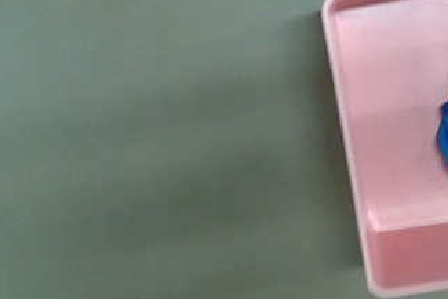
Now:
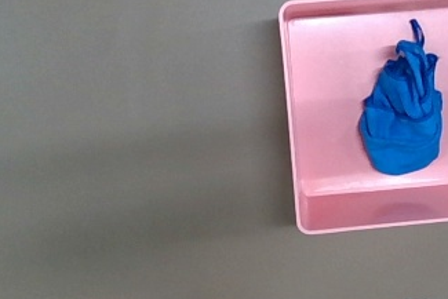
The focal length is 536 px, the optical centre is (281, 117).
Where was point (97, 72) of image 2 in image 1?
[103, 99]
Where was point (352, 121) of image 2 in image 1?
[428, 134]
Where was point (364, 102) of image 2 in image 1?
[443, 109]
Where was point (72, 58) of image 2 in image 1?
[72, 85]
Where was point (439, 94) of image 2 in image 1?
out of view
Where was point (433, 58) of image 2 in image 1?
out of view
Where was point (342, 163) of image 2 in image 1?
[419, 187]
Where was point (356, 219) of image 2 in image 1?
[445, 268]
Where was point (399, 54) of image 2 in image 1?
out of view
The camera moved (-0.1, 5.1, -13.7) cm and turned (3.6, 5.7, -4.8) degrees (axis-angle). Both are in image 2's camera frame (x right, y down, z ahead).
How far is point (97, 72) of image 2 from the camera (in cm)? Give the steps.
Match in image 1: (103, 99)
Lens distortion: small
With the camera's turn undone = (103, 99) rotated by (-3.6, -5.7, 4.8) degrees = (43, 115)
Disparity in x = 43 - 97 = -54 px
Pixels from centre = 43 - 281 = -238 px
Depth = (focal length * move right - pixels from centre * move ahead) / disparity = (536 * (-0.1) - (-238) * (-13.7)) / (-54) = (-53.6 - 3260.6) / (-54) = -3314.2 / (-54) = 61.4 cm
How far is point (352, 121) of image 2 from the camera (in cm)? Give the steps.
Match in image 1: (428, 134)
Lens distortion: small
With the camera's turn undone = (428, 134) rotated by (-3.6, -5.7, 4.8) degrees = (369, 177)
Disparity in y = 177 - 121 = 56 px
Pixels from centre = 177 - 117 = 60 px
Depth = (focal length * move down - pixels from centre * move ahead) / disparity = (536 * 5.1 - 60 * (-13.7)) / 56 = (2733.6 - (-822)) / 56 = 3555.6 / 56 = 63.5 cm
